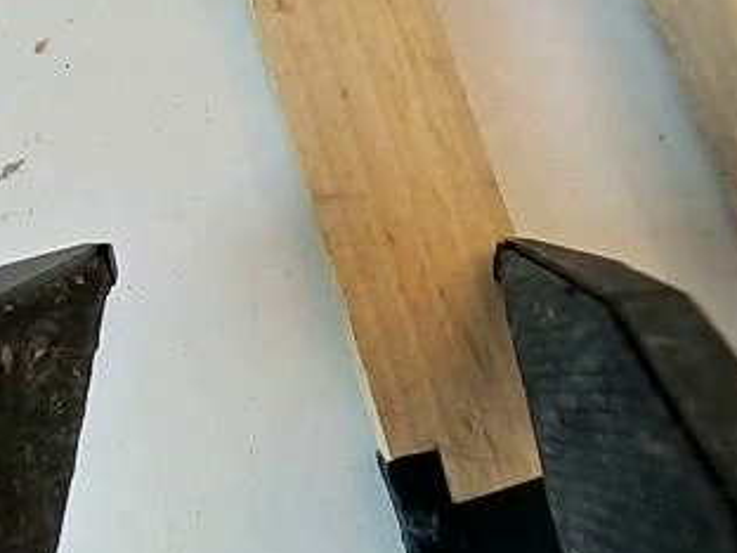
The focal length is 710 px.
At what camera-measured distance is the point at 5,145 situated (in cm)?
11.8

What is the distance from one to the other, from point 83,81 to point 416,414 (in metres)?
0.080

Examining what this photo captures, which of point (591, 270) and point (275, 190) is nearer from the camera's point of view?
point (591, 270)

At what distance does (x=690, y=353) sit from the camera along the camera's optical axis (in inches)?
2.73

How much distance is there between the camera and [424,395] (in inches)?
4.16

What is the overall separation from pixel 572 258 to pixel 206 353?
0.061 m

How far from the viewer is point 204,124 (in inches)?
4.78

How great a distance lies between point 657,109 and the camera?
0.417 ft

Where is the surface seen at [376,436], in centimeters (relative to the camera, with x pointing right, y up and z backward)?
(0.1, -2.3, -10.9)

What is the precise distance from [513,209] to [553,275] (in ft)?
0.139

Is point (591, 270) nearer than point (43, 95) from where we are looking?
Yes

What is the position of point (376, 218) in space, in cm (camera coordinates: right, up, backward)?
(0.1, 0.9, -10.7)

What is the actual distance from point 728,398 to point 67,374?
68mm

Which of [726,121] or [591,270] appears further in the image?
[726,121]

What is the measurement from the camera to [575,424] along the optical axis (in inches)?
3.24

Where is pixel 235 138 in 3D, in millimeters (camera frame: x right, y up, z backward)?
(-23, 24, -122)

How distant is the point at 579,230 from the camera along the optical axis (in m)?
0.125

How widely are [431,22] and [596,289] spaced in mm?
55

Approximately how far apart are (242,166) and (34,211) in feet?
0.122

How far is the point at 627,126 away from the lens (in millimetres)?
127

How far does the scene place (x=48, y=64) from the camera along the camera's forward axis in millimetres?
120
